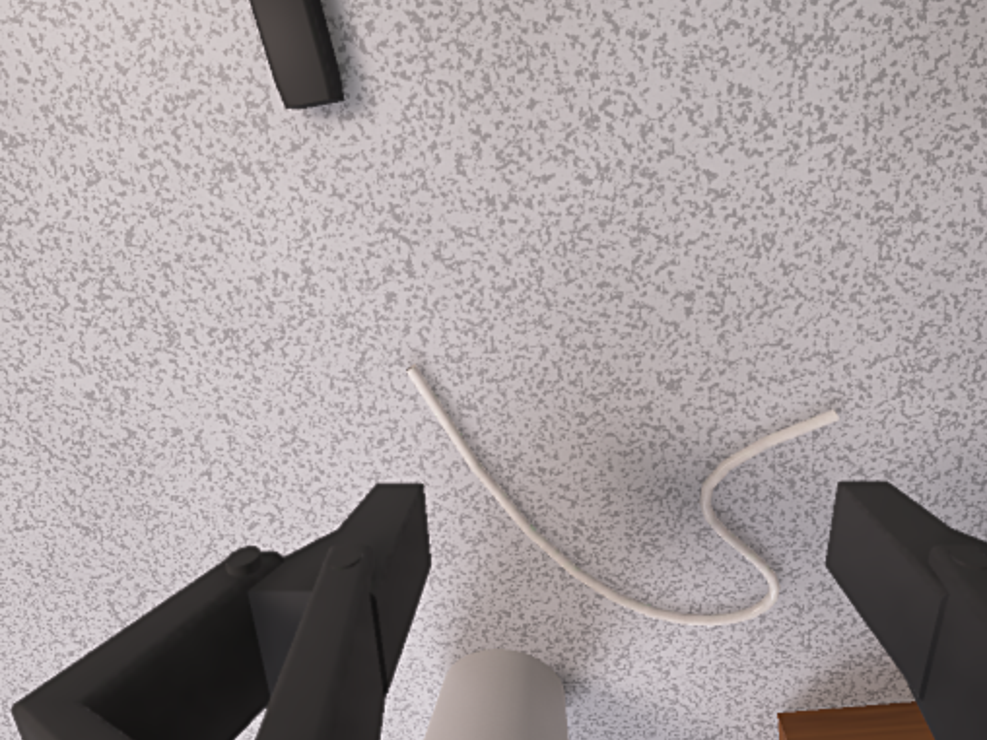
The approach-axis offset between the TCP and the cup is 3.8 cm.
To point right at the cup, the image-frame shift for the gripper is down.
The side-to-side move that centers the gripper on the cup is 3.2 cm left.
